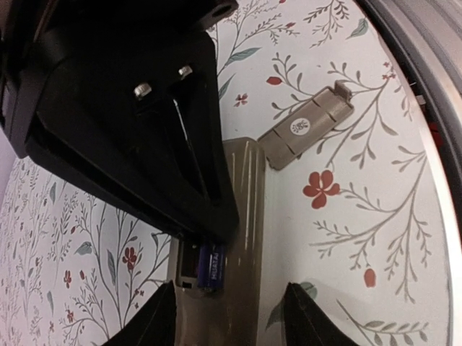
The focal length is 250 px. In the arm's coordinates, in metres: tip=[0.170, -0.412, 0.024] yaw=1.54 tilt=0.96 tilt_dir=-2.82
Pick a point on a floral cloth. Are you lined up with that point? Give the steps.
Floral cloth: at (355, 231)
Going straight down, the gripper lands at: (230, 294)
Error right in the picture ≈ 0.053 m
Error up in the picture ≈ 0.025 m
Picture right, in the arm's axes = (cos(yaw), sin(yaw)) = (cos(1.54), sin(1.54)) = (0.031, 1.000)
Picture up, in the arm's axes = (-sin(yaw), cos(yaw)) = (-1.000, 0.031)
Move = error right · picture right + error up · picture up = 0.053 · (0.031, 1.000) + 0.025 · (-1.000, 0.031) = (-0.023, 0.054) m
Goal = tip + move = (0.170, -0.412) + (-0.023, 0.054) = (0.147, -0.358) m
Length of the move = √((-0.023)² + 0.054²) = 0.059 m
Lined up (within 0.02 m)? 0.059 ≥ 0.02, so no
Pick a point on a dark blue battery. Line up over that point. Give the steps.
Dark blue battery: at (211, 275)
Going straight down, the gripper lands at: (230, 294)
Error right in the picture ≈ -0.004 m
Error up in the picture ≈ 0.009 m
Picture right, in the arm's axes = (cos(yaw), sin(yaw)) = (cos(1.54), sin(1.54)) = (0.031, 1.000)
Picture up, in the arm's axes = (-sin(yaw), cos(yaw)) = (-1.000, 0.031)
Move = error right · picture right + error up · picture up = -0.004 · (0.031, 1.000) + 0.009 · (-1.000, 0.031) = (-0.009, -0.004) m
Goal = tip + move = (0.170, -0.412) + (-0.009, -0.004) = (0.161, -0.416) m
Length of the move = √((-0.009)² + (-0.004)²) = 0.010 m
Lined up before the move (within 0.02 m)? 0.010 < 0.02, so yes
